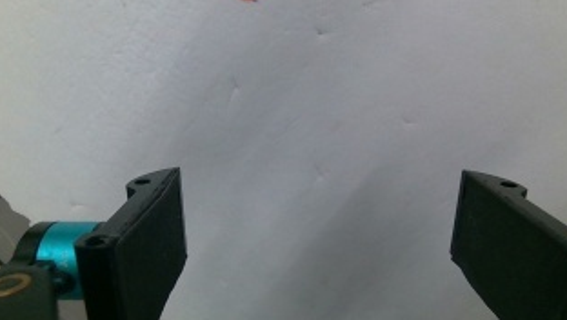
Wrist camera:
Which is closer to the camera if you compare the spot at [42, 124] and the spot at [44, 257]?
the spot at [44, 257]
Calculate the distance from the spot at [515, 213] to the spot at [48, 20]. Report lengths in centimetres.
18.3 cm
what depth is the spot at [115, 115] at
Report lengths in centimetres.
16.6 cm
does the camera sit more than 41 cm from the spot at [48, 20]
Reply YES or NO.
NO
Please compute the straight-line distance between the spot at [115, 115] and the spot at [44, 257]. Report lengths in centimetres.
10.0 cm
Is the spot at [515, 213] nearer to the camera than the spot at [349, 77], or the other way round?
the spot at [515, 213]
